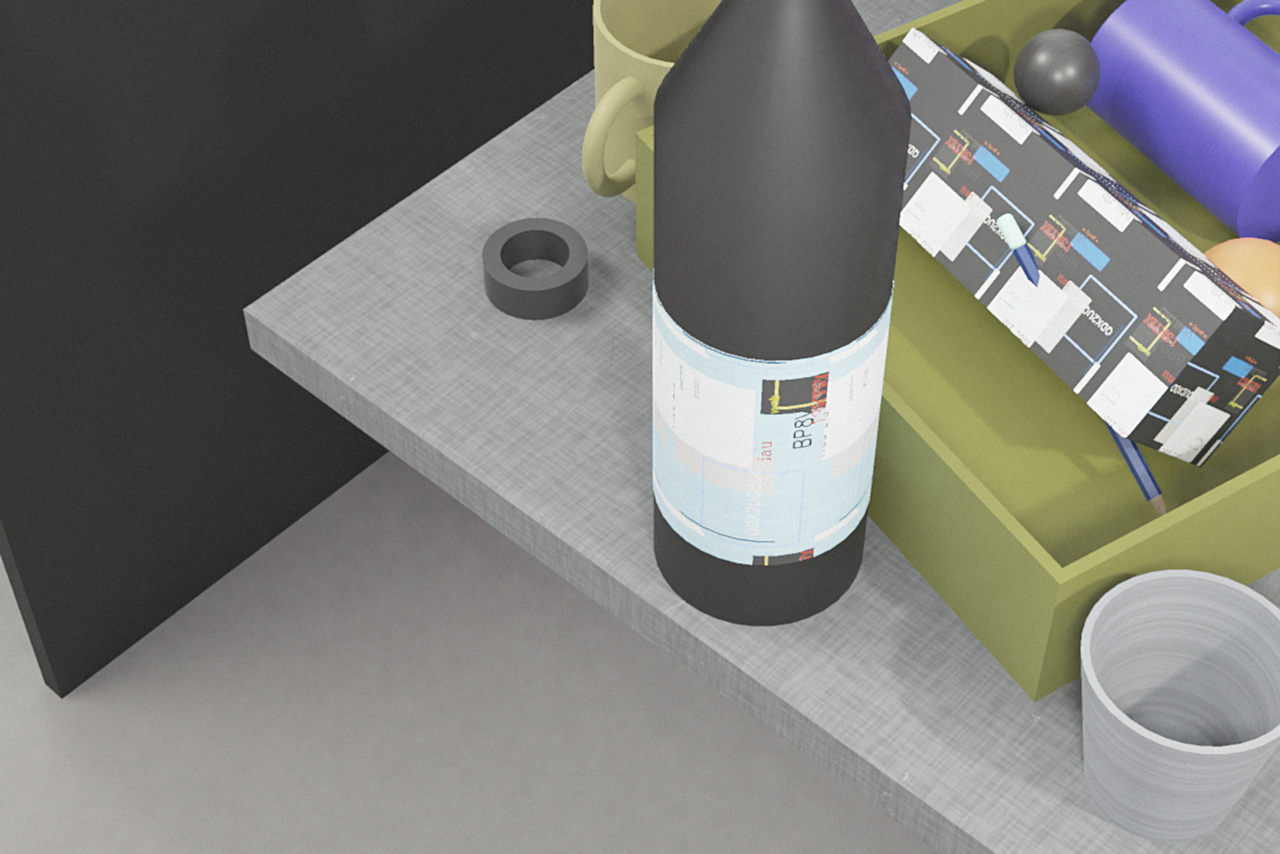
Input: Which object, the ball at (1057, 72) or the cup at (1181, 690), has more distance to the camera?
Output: ball
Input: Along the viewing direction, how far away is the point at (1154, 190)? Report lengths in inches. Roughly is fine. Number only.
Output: 42
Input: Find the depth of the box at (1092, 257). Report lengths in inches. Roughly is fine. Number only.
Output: 36
